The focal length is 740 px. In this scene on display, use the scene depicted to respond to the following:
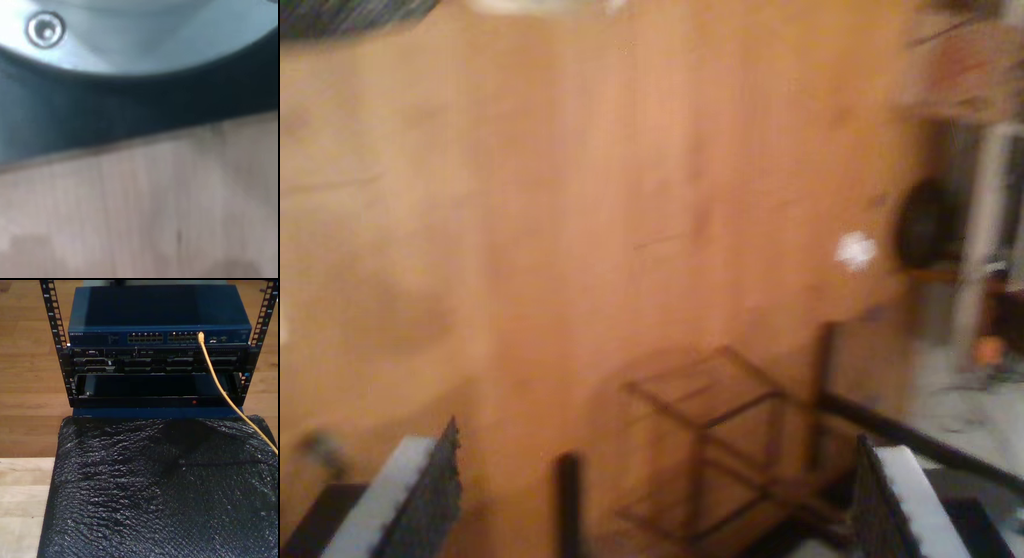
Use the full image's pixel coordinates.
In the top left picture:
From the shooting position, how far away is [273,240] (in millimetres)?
174

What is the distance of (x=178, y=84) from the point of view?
0.174m

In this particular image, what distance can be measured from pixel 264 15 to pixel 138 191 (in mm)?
51

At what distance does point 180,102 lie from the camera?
0.571 ft

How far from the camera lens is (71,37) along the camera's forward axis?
0.166 meters

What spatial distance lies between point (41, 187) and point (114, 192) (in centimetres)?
1.7

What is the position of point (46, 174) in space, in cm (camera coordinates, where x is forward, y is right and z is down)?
(17.9, -2.2, 0.9)

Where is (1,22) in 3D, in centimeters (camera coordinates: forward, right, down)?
(16.8, -3.1, -2.6)

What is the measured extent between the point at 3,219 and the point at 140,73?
0.162ft

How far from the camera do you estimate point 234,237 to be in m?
0.175

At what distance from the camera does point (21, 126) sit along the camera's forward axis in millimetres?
176

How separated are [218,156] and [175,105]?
0.053 feet

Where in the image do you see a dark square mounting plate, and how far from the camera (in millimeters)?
(151,98), 175 millimeters

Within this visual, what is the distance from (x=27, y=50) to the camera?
0.548 feet

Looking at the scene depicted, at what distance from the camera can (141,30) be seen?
0.539ft
